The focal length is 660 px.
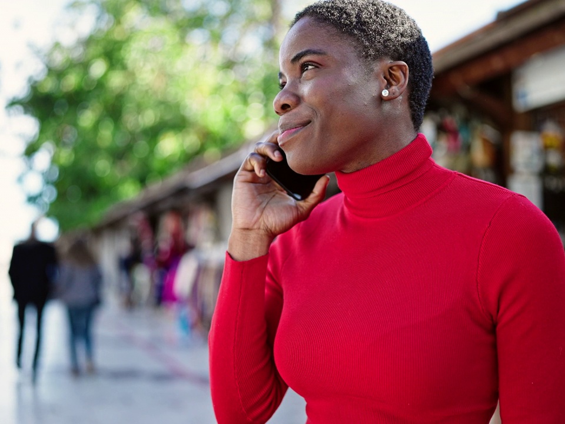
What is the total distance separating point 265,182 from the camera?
68.2 inches

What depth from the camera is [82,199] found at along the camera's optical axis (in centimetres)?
2094

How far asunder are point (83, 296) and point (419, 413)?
8.46 meters

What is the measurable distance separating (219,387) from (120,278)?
21.8 meters

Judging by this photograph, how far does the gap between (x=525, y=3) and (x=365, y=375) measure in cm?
383

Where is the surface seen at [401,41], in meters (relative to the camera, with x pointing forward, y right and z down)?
(1.48, 0.27, -0.38)

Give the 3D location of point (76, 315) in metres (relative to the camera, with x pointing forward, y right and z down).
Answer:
(9.20, -2.87, 1.44)

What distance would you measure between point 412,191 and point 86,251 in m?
8.58

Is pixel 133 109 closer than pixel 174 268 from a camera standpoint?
No

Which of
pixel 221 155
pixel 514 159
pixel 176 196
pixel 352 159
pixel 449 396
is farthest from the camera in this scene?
pixel 176 196

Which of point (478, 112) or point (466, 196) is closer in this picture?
point (466, 196)

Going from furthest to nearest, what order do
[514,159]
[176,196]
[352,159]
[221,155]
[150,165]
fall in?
[150,165]
[176,196]
[221,155]
[514,159]
[352,159]

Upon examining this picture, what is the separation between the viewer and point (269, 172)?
170cm

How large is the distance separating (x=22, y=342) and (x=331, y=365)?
8.49 metres

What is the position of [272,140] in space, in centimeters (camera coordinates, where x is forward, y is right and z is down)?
(172, -3, -19)

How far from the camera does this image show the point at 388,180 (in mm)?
1488

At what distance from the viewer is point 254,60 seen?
21.5 meters

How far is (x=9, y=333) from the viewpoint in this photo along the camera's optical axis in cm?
1461

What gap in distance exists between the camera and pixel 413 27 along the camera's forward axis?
1530mm

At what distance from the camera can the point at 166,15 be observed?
2019cm

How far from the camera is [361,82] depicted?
1.42m

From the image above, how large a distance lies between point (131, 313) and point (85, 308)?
1097 centimetres

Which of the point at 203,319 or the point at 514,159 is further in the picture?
the point at 203,319
